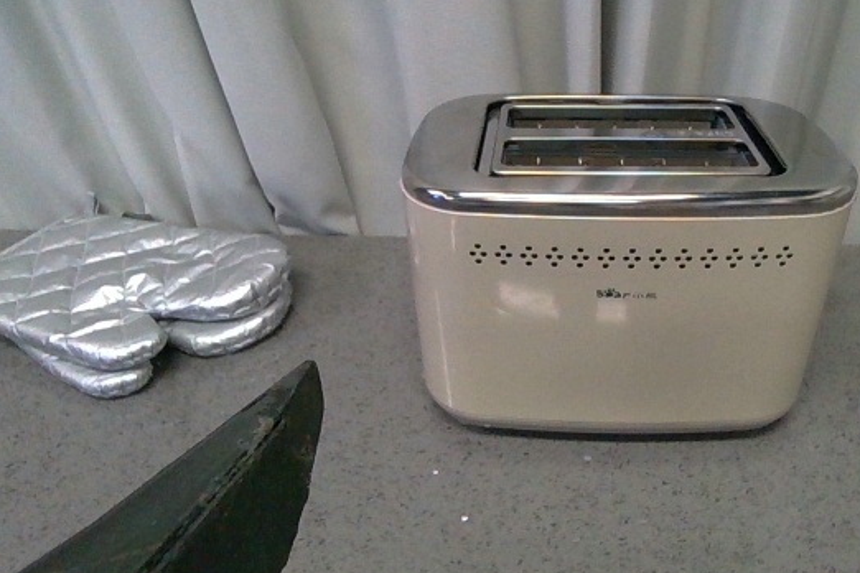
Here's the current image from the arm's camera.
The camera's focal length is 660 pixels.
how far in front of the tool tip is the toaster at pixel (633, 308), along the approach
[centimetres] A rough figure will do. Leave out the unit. 21
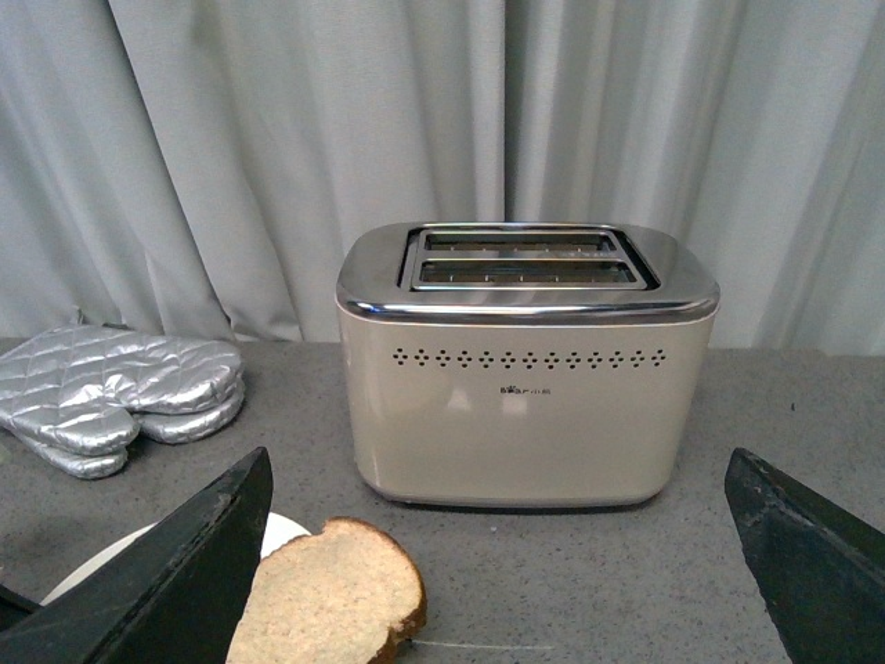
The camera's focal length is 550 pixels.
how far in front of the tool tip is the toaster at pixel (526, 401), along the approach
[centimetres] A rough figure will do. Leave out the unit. 21
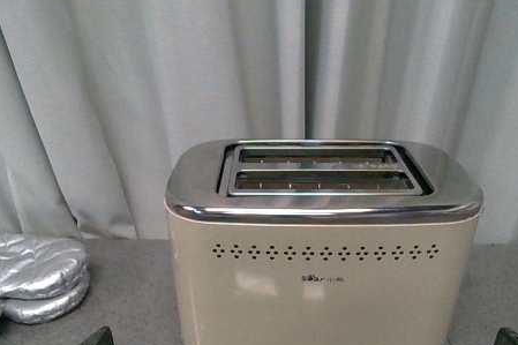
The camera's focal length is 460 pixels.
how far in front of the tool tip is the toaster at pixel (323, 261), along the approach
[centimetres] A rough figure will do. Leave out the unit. 21
